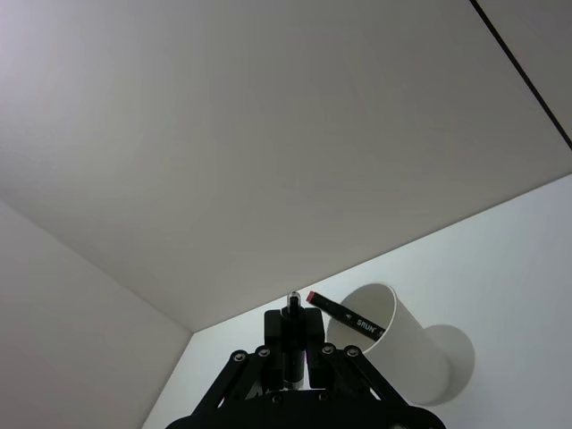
* **the cup at (398, 345)/the spot at (254, 374) closer to camera:** spot at (254, 374)
* **depth to the spot at (505, 122) (mm):** 402
* **the spot at (26, 160) z distance from camera (mm):** 696
* **Euclidean distance the spot at (201, 124) to the spot at (26, 160) (mm):** 428
* **farthest of the spot at (201, 124) and the spot at (28, 210):** spot at (28, 210)
* **sensor-to-spot at (453, 147) distance (mm):** 440
* **3D distance between the spot at (254, 374) and the cup at (398, 345) (mm):** 214
* **distance the spot at (172, 172) to the spot at (28, 210) (mm):** 469
